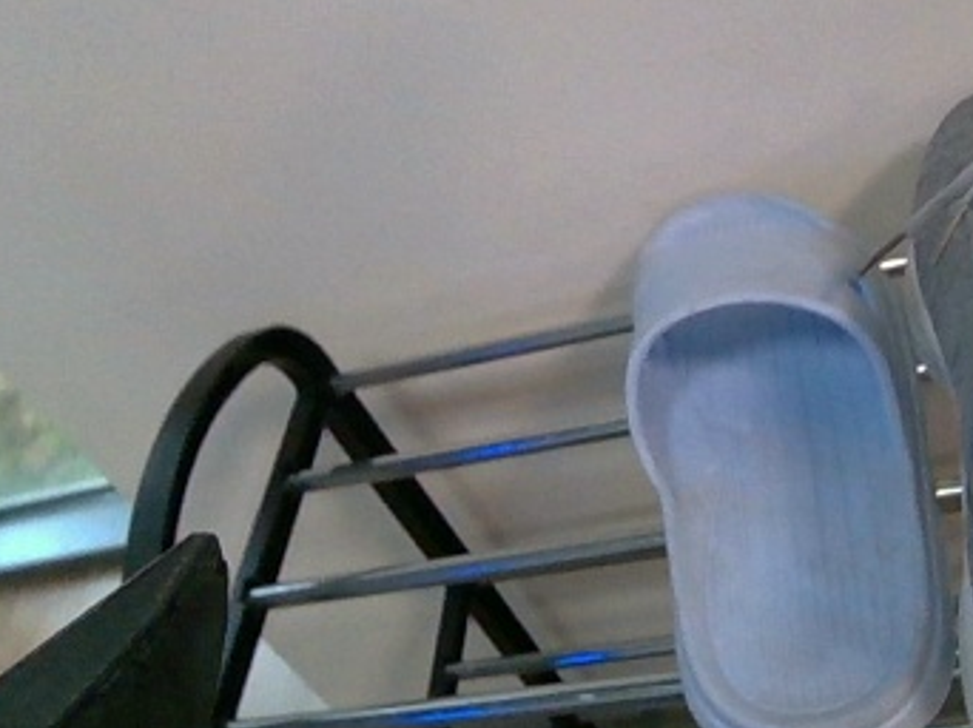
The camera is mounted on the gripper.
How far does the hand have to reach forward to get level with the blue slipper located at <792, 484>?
227mm.
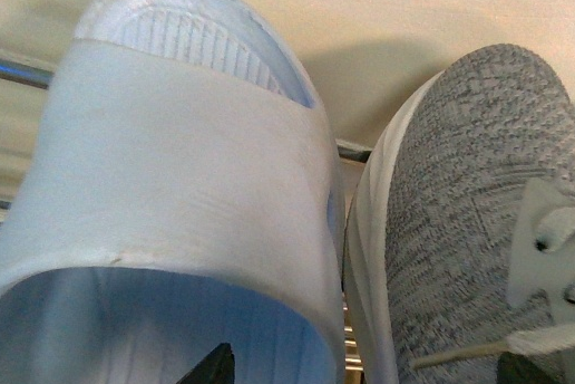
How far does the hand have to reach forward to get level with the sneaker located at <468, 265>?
27mm.
